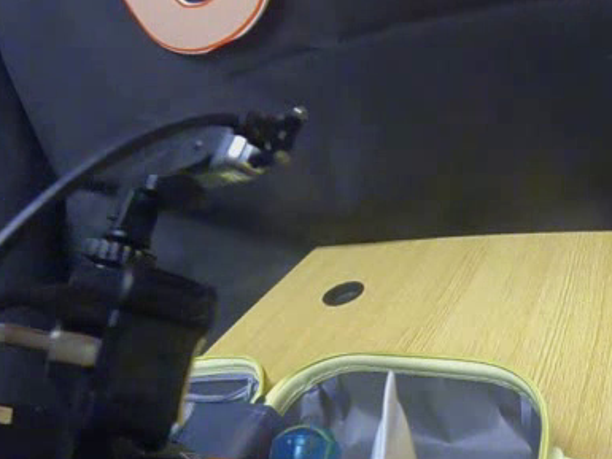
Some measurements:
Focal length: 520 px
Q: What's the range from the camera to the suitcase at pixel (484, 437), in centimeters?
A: About 30.4 cm
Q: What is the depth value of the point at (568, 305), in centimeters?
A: About 44.0 cm
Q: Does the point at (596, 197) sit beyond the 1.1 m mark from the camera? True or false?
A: False
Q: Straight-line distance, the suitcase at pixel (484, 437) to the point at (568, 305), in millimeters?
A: About 205 mm
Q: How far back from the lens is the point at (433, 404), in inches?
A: About 12.9 in
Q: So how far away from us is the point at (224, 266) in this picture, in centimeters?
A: About 86.1 cm
